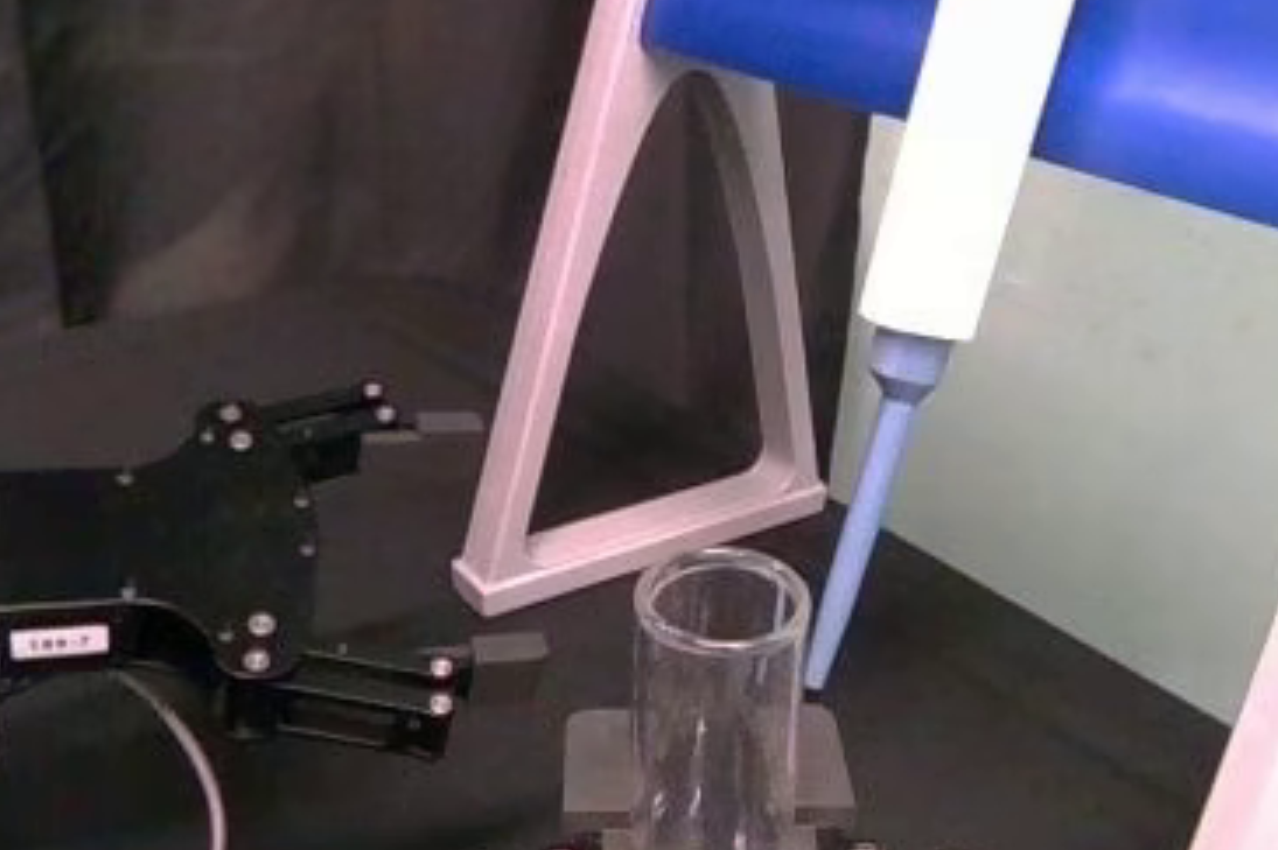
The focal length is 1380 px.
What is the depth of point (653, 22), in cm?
45.9
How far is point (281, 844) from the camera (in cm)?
39.3
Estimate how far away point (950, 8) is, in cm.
31.4
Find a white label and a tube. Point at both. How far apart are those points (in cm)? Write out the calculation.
White label: at (82, 638), depth ≈ 31.1 cm
Tube: at (719, 613), depth ≈ 14.6 cm
Difference in the image plane ≈ 13.6 cm
Depth difference = 31.1 − 14.6 = 16.5 cm
Straight-line distance = √(difference in the image plane² + depth difference²) = √(13.6² + 16.5²) = 21.4 cm
